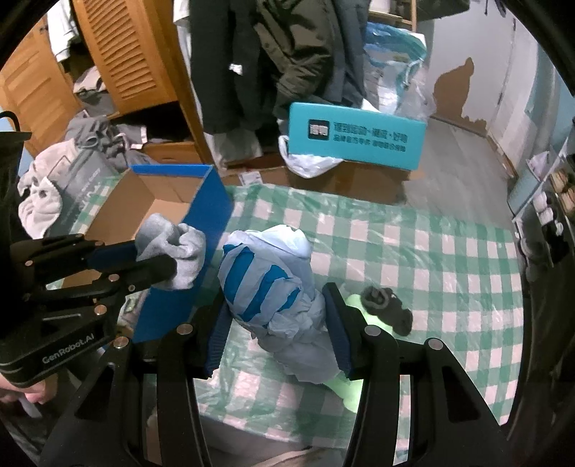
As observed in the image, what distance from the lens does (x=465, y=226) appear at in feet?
1.02

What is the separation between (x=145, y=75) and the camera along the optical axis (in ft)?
1.79

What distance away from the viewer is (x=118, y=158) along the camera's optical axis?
0.81m

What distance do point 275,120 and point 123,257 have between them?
0.62 m

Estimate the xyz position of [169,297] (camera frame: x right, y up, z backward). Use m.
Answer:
(-0.141, -0.084, -0.254)

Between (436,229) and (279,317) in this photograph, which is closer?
(279,317)

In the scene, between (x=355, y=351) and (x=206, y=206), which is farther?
(x=206, y=206)

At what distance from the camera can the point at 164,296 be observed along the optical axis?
0.24 meters

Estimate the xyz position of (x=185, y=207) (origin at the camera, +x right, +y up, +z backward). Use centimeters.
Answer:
(-19.1, 5.1, -42.9)

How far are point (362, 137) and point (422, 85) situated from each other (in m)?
0.25

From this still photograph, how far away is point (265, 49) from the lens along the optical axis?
436 millimetres

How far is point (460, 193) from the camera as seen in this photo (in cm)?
80.6

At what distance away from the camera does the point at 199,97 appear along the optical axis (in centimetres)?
53.8

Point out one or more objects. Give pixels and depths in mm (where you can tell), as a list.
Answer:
- wooden wardrobe (118, 54)
- crumpled white-and-blue plastic bag (266, 283): 93 mm
- green-and-white checked tablecloth (413, 252): 325 mm
- dark sock (387, 305): 256 mm

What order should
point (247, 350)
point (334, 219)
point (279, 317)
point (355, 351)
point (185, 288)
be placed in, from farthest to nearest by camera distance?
point (334, 219) → point (247, 350) → point (185, 288) → point (279, 317) → point (355, 351)

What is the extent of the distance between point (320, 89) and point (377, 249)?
1.316 feet

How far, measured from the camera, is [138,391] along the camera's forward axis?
1.96 inches

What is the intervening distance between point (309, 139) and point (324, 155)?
5.5cm
